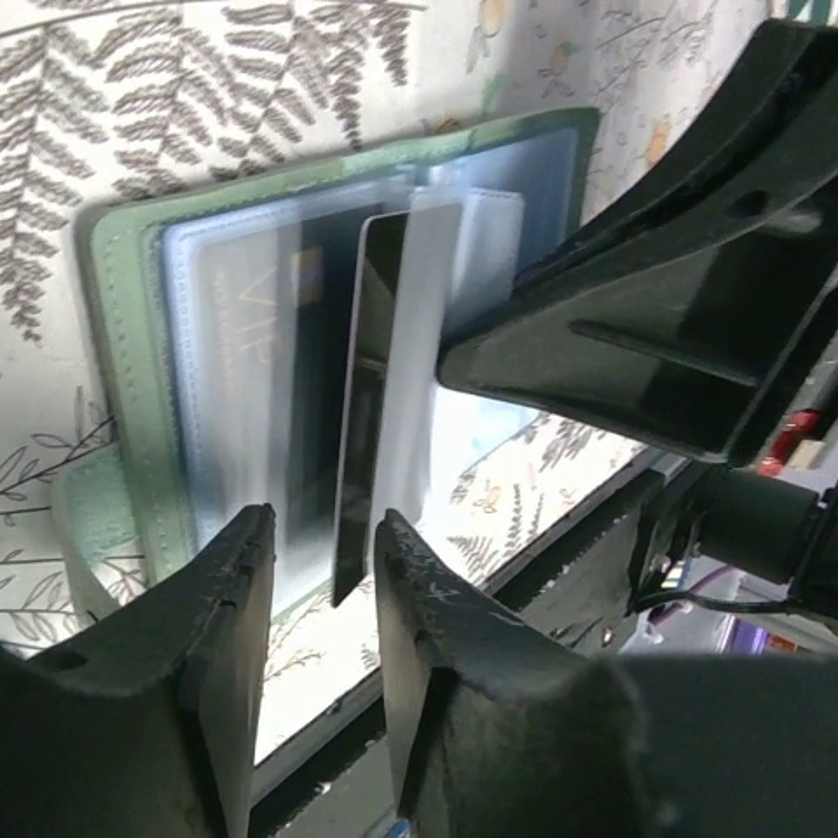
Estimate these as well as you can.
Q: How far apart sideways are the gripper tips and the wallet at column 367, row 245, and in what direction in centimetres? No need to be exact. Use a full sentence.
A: The left/right displacement of the wallet relative to the tool tip is 1 cm to the right.
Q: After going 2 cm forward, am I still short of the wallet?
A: Yes.
